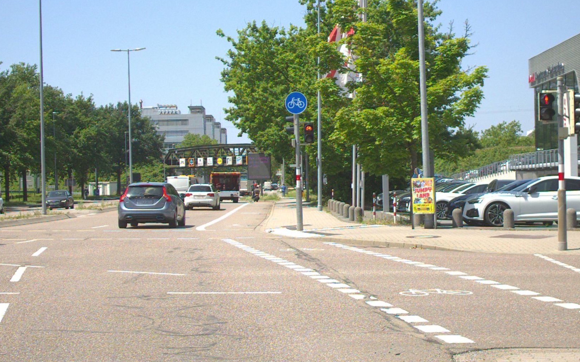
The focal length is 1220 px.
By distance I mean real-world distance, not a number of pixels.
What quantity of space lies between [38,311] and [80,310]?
0.44 metres

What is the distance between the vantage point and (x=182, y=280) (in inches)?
668

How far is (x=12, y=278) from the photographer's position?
17.3m

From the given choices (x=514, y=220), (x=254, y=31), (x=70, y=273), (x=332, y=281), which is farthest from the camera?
(x=254, y=31)

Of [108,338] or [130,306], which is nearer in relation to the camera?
[108,338]

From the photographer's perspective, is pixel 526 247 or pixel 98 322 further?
pixel 526 247

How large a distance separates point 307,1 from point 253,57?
13.9 ft

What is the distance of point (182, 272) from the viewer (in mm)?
18358

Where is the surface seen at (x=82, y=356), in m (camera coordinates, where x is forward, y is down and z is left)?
(9.92, 1.42, 1.69)

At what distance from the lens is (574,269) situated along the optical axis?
59.2 feet

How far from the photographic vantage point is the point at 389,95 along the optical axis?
33.7 metres

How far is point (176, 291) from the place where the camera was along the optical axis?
15.3m

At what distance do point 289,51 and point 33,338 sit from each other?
179 ft

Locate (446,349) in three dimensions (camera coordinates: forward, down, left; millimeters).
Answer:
(10266, 1416, -1318)

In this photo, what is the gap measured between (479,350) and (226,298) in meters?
4.79

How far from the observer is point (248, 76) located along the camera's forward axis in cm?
7877

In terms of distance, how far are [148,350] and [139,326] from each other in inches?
61.2

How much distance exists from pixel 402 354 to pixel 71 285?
23.7 ft

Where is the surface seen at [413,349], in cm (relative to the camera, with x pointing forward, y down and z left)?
(1024, 141, -104)

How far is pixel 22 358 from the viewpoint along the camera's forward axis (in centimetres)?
976

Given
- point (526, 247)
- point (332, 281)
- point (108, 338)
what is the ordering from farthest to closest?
point (526, 247) → point (332, 281) → point (108, 338)

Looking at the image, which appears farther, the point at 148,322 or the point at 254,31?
the point at 254,31

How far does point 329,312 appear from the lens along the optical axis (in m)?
12.8
